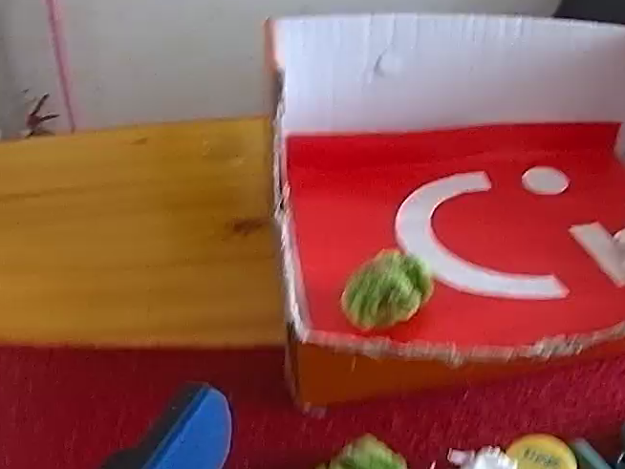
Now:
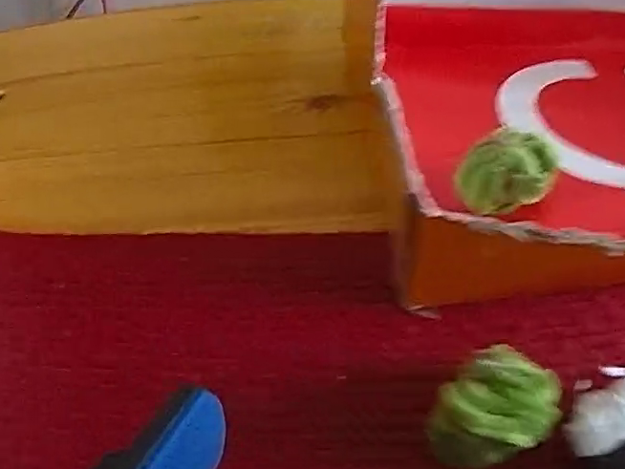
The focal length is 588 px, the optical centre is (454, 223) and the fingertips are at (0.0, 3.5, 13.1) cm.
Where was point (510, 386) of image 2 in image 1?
out of view
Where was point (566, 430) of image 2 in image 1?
out of view
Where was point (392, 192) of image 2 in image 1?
[282, 317]
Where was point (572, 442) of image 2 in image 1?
out of view
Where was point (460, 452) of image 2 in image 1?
out of view
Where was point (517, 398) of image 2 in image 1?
out of view
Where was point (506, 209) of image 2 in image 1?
[384, 325]
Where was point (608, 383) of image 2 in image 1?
[465, 466]
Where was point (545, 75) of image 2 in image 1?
[442, 191]
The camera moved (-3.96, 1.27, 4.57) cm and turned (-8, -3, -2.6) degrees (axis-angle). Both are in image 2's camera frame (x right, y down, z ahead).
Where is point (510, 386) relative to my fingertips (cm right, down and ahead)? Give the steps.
In image 1: out of view, so can't triangulate
Estimated depth ≈ 15.6 cm
Right of the camera = (x - centre x) × depth / focal length = (510 - 454) × 15.6 / 588 = 1.5 cm
Down from the camera = (y - centre y) × depth / focal length = (386 - 223) × 15.6 / 588 = 4.3 cm
From the fingertips = (right, down, depth) - fingertips = (1.5, 4.3, 15.6) - (0.0, 3.5, 13.1) = (1.5, 0.8, 2.5) cm
Between the fingers? no
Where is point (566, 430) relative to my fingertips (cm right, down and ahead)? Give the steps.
In image 1: out of view, so can't triangulate
Estimated depth ≈ 16.5 cm
Right of the camera ≈ 3.3 cm
Down from the camera ≈ 6.1 cm
From the fingertips = (right, down, depth) - fingertips = (3.3, 6.1, 16.5) - (0.0, 3.5, 13.1) = (3.3, 2.6, 3.4) cm
Between the fingers? no
